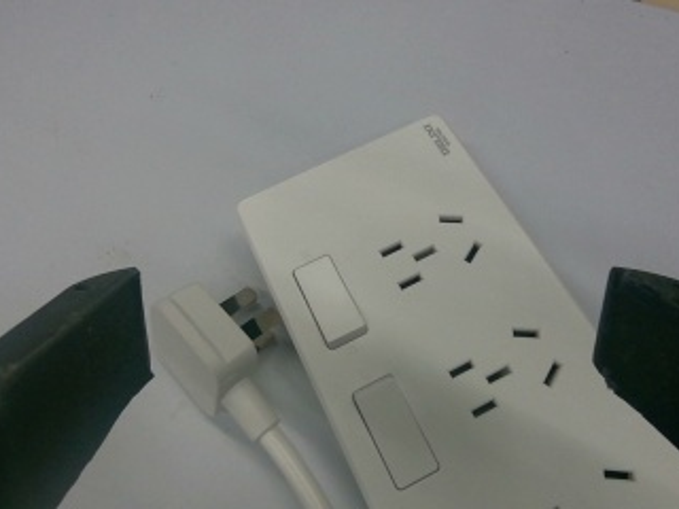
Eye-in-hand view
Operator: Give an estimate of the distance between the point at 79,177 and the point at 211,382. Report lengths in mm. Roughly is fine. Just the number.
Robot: 125
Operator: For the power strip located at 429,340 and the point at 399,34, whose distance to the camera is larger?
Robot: point at 399,34
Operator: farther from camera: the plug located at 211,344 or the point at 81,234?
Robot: point at 81,234
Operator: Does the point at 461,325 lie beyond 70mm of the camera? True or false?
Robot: True.
